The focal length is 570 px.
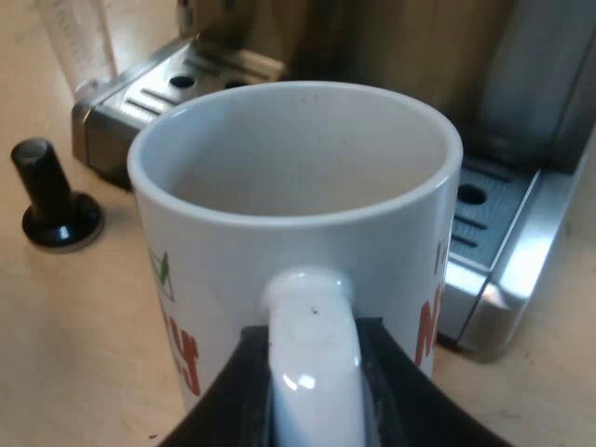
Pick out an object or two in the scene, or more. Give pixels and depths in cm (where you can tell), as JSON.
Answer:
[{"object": "mug", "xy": [298, 177], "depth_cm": 18.5}, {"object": "measuring glass", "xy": [79, 42]}]

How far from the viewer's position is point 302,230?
11.2cm

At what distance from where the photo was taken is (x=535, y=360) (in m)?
0.341

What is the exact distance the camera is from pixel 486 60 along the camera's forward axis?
34.2cm

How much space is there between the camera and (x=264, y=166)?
18.2cm

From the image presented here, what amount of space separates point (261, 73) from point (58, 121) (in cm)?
18.7

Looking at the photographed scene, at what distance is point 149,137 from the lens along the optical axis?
0.150 metres

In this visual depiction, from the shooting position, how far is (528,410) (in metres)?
0.320

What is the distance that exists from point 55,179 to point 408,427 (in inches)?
13.18

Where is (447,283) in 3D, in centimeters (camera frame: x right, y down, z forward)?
(7.6, 2.7, 30.7)

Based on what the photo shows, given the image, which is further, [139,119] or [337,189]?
[139,119]

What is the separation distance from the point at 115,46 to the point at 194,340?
1.656 feet

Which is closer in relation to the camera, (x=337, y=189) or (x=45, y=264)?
(x=337, y=189)

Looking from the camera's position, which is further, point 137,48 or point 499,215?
point 137,48

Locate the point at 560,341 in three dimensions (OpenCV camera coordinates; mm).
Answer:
(155, 66, 351)

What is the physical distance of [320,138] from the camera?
179 millimetres

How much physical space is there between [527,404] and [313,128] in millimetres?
228

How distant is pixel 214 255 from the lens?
119mm
